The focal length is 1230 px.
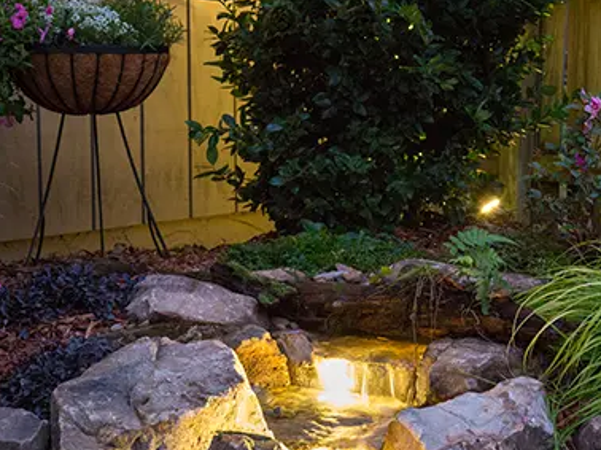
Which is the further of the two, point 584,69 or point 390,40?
point 584,69

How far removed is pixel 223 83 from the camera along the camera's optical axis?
6.59 meters

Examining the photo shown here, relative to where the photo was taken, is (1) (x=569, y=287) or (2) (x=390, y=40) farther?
(2) (x=390, y=40)

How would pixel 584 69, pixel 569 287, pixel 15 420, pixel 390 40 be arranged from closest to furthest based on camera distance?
pixel 15 420 → pixel 569 287 → pixel 390 40 → pixel 584 69

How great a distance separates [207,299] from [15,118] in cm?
128

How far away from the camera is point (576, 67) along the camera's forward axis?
7.14 m

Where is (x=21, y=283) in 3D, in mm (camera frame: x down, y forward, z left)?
(226, 4753, 1063)

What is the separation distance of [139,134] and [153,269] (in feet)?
4.42

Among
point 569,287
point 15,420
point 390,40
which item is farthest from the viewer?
point 390,40

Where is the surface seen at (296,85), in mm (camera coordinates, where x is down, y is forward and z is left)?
(-657, 5812, 18)

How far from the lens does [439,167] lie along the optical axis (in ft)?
18.7

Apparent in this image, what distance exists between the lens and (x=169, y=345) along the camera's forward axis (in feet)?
13.6

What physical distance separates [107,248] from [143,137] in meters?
0.60

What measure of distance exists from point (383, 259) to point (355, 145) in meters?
0.79

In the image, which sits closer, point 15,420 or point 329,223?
point 15,420

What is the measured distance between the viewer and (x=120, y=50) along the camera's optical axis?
496 centimetres

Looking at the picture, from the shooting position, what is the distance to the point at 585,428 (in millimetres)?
3933

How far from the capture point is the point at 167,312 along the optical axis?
4483mm

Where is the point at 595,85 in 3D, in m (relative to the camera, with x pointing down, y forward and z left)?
(-0.81, 7.05, -1.70)

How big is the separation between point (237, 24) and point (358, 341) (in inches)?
76.4

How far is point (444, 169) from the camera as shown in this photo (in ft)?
18.8

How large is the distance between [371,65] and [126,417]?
241 centimetres

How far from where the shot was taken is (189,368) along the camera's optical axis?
3980 mm
